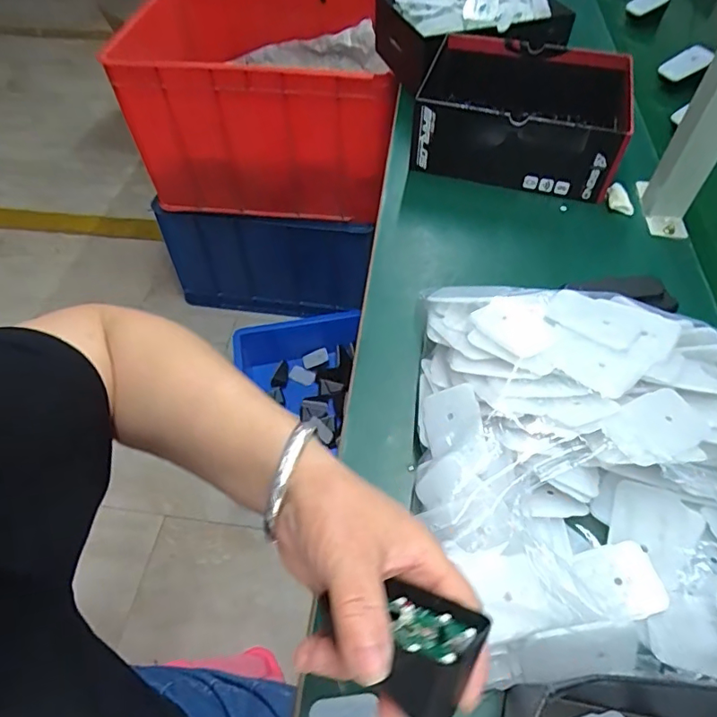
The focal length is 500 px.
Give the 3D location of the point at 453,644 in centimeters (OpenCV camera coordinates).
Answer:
(3.9, 11.7, 20.4)

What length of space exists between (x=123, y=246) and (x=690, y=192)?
1.588 meters

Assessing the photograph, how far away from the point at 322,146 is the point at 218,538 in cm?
85.5

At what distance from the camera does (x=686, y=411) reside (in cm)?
34.7

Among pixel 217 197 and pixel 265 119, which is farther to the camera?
pixel 217 197

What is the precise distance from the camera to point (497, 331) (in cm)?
39.7

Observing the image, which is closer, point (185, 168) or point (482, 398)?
point (482, 398)

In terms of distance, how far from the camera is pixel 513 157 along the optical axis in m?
0.563

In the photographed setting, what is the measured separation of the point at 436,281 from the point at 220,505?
840 mm

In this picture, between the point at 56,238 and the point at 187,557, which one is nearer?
the point at 187,557

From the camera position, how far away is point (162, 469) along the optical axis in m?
1.133

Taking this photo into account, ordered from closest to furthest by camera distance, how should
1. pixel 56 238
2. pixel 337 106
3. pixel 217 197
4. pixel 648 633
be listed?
pixel 648 633 → pixel 337 106 → pixel 217 197 → pixel 56 238

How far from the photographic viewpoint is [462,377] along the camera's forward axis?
0.386m

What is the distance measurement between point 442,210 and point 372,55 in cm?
77.2

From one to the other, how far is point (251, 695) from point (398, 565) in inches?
13.58

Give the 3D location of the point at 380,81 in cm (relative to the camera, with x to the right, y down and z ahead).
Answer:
(3.8, -47.6, 86.0)

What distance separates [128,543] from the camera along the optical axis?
103.9 centimetres

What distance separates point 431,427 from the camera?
381 millimetres

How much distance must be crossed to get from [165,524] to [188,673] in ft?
2.262

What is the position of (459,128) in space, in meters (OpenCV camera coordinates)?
(0.110, -0.251, 0.546)

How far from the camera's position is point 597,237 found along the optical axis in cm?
56.0

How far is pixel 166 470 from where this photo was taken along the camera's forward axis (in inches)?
44.50

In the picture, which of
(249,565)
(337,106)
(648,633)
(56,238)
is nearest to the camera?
(648,633)
